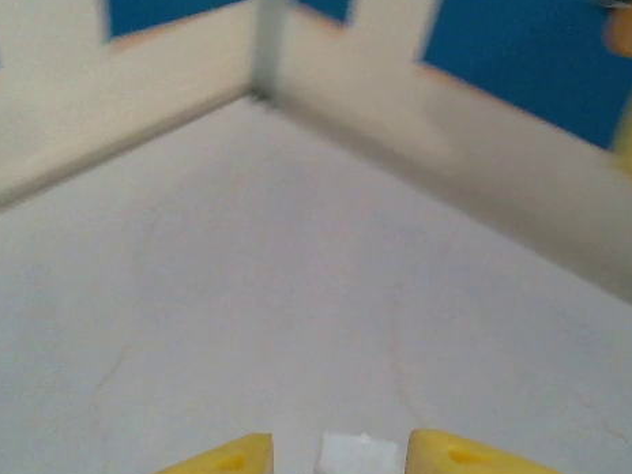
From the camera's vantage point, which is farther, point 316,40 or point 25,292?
point 316,40

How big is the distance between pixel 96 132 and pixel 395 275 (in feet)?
1.283

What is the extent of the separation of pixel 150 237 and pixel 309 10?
412 millimetres

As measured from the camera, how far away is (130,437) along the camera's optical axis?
0.412m

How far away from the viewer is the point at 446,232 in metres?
0.662

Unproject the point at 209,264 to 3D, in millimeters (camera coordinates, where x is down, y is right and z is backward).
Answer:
(29, -110, -560)

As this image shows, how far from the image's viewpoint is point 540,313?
0.583 metres

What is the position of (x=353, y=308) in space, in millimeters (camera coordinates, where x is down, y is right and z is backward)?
(74, 39, -546)

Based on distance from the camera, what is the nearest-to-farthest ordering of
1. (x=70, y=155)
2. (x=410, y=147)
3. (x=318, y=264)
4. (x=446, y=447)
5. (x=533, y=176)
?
(x=446, y=447) → (x=318, y=264) → (x=70, y=155) → (x=533, y=176) → (x=410, y=147)

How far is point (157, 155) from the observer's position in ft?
2.228

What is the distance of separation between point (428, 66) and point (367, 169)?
15.6 cm

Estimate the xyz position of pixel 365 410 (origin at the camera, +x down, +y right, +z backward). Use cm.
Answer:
(15.2, 4.4, -46.1)

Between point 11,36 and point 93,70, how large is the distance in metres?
0.099

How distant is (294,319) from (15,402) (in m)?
0.243

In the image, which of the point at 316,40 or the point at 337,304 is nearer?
the point at 337,304

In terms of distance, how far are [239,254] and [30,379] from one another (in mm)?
227

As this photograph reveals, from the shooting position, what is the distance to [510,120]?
67.7cm

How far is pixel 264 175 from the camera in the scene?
688 mm

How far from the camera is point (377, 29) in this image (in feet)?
2.378

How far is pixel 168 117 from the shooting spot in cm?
74.2

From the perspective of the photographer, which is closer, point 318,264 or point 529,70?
point 318,264

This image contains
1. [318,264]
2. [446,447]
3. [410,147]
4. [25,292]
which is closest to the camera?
[446,447]

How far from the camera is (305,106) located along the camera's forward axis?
85.7cm
